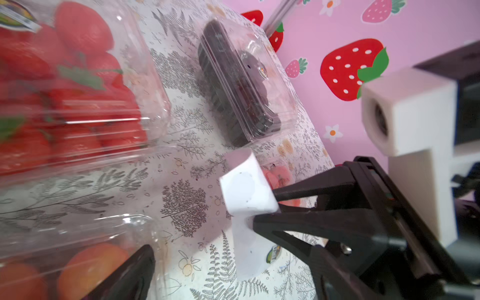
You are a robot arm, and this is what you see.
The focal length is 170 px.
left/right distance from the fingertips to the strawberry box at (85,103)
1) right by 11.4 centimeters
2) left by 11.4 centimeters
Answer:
2
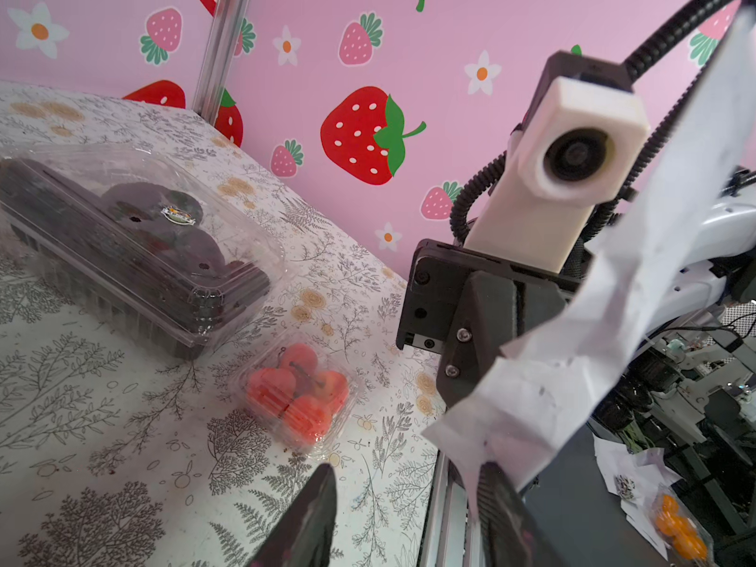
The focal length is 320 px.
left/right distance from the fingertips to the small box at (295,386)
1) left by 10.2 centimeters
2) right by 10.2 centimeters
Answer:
1
